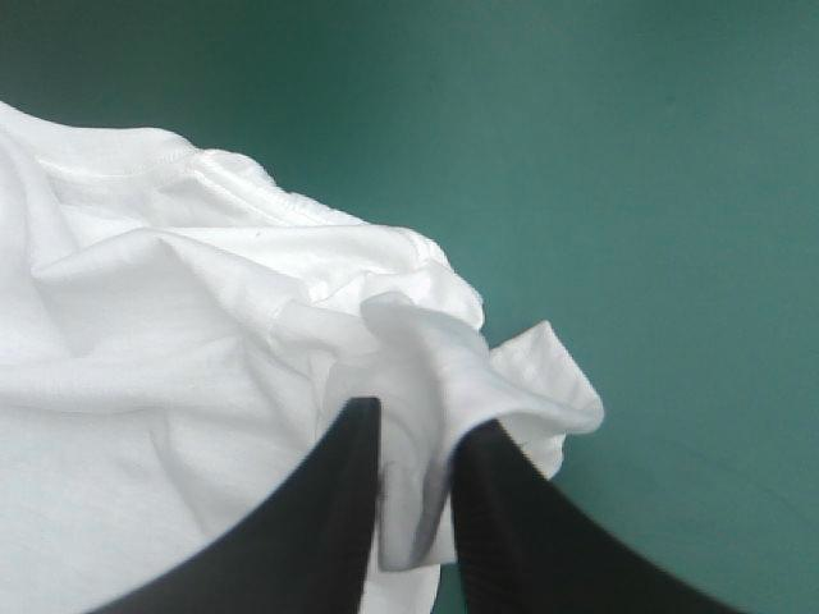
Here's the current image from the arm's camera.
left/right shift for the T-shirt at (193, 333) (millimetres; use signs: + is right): -79
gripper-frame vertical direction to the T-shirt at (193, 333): down
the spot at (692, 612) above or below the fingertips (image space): below
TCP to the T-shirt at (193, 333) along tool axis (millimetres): 104
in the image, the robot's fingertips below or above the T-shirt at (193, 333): below
